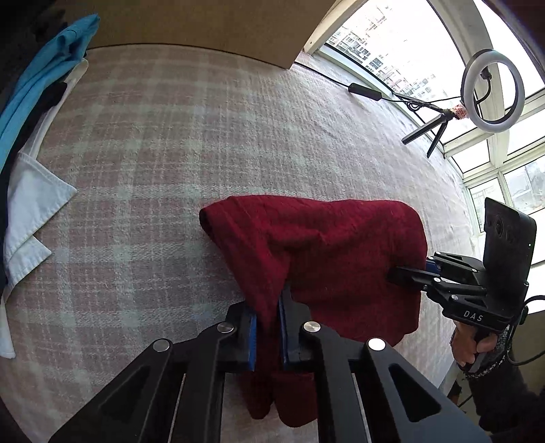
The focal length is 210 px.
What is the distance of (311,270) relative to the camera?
0.134m

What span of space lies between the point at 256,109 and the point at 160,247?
0.148 m

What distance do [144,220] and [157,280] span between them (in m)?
0.036

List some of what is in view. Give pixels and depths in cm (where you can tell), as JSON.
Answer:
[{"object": "blue garment", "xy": [37, 81]}, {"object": "white shirt", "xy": [30, 194]}, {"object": "tripod", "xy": [491, 91]}, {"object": "dark red knit sweater", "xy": [326, 245], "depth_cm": 13.4}]

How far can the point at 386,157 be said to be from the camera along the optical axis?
0.910ft

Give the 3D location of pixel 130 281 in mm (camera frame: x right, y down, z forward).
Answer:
(-77, 27, 95)

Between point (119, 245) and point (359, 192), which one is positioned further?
point (359, 192)

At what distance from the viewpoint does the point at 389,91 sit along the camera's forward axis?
389mm

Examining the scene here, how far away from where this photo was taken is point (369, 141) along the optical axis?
263 millimetres

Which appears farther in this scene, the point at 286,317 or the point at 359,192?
the point at 359,192

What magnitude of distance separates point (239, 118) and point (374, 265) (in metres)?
0.167

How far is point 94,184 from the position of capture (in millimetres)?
94

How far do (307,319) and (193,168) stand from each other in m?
0.115

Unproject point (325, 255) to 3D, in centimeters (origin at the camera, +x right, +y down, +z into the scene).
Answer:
(3.7, 1.6, 13.6)

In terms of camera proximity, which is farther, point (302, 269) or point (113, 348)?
point (302, 269)

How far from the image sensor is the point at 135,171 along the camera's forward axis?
110 mm

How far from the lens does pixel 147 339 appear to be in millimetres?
91

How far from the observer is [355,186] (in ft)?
0.693
